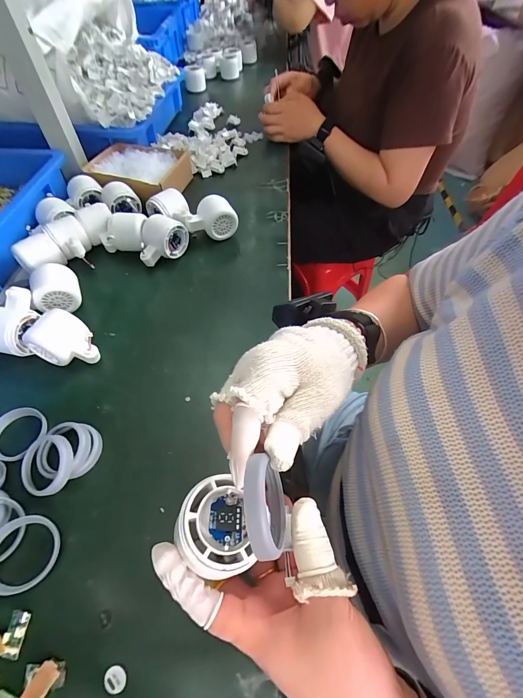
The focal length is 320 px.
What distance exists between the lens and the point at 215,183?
69.2 centimetres

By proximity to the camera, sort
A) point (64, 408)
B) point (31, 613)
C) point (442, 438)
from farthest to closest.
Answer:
point (64, 408)
point (31, 613)
point (442, 438)

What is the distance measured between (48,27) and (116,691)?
924 millimetres

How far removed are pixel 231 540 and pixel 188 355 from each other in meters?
0.263

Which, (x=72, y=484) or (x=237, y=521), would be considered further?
(x=72, y=484)

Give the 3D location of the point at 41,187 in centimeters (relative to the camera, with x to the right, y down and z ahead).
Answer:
(-37.9, -27.7, 55.4)

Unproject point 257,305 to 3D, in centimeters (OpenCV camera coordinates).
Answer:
(-0.5, -6.5, 48.2)

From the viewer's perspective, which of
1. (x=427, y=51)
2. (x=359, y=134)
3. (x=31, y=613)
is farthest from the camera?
(x=359, y=134)

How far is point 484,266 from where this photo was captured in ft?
0.774

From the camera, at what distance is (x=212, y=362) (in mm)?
420

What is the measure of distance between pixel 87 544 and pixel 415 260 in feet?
8.328

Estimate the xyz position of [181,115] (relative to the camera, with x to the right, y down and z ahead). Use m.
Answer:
(-0.226, -0.659, 0.910)

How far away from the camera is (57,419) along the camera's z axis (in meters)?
0.378

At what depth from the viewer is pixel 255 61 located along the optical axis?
1.436 m

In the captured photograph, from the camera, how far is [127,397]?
0.393m

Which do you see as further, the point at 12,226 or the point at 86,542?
the point at 12,226

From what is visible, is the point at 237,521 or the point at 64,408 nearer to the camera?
the point at 237,521

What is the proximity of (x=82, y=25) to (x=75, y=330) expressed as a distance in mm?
721

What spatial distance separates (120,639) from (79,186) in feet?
2.103

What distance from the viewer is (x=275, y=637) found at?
7.13 inches

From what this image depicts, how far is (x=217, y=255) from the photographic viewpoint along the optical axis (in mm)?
542

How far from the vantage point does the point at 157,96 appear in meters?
0.758

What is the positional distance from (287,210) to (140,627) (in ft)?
2.057
